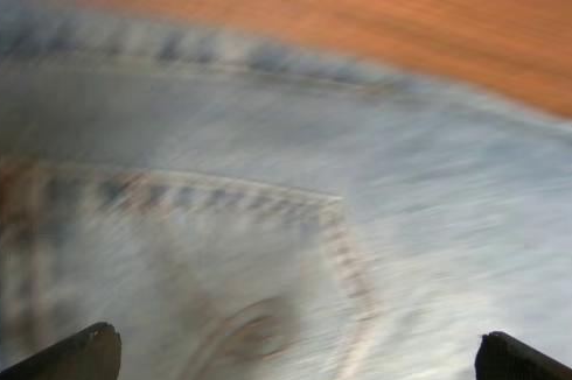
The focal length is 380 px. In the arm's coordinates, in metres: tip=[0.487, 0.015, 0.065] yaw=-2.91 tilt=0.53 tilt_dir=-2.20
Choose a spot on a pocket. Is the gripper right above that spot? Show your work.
Pocket: pixel (196, 268)
Going straight down, the gripper lands at: (227, 269)
Offset right in the picture ~ -0.013 m
Offset up in the picture ~ 0.002 m
Picture right, in the arm's axes = (cos(yaw), sin(yaw)) = (cos(-2.91), sin(-2.91)) = (-0.973, -0.230)
Picture up, in the arm's axes = (-sin(yaw), cos(yaw)) = (0.230, -0.973)
Move = offset right * picture right + offset up * picture up = -0.013 * (-0.973, -0.230) + 0.002 * (0.230, -0.973) = (0.013, 0.001) m
Target = tip + move = (0.487, 0.015) + (0.013, 0.001) = (0.500, 0.016) m
Distance to move = sqrt(0.013**2 + 0.001**2) = 0.013 m
Lined up (within 0.02 m)? 0.013 < 0.02, so yes
